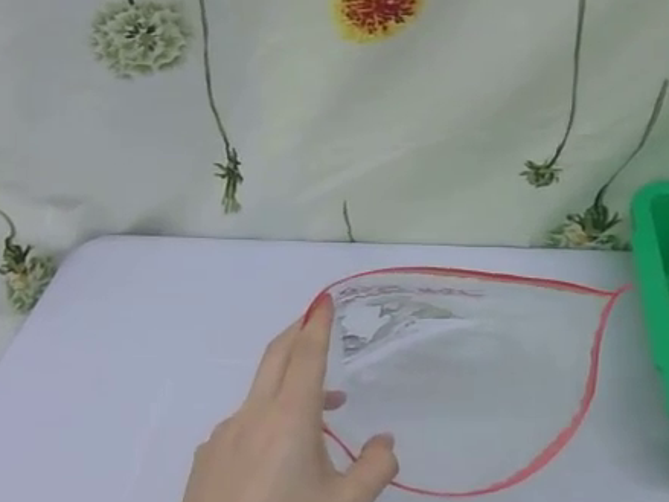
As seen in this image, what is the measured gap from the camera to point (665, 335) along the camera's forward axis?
0.514 meters

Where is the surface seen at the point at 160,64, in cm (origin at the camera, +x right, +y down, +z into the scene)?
(-13.6, -16.4, 58.0)

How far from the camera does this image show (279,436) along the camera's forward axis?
1.087 ft

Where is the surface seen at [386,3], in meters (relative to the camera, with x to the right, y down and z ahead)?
(0.036, -0.191, 0.499)

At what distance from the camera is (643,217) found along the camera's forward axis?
1.923ft

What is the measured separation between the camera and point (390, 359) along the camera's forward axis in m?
0.642

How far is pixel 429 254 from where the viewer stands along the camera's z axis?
29.85 inches

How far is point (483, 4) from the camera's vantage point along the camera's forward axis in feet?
1.593

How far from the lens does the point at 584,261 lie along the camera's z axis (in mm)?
707

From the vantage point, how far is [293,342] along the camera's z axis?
0.372 metres

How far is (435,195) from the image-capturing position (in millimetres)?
671

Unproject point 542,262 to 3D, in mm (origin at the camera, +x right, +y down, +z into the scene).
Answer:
(206, 13, 717)
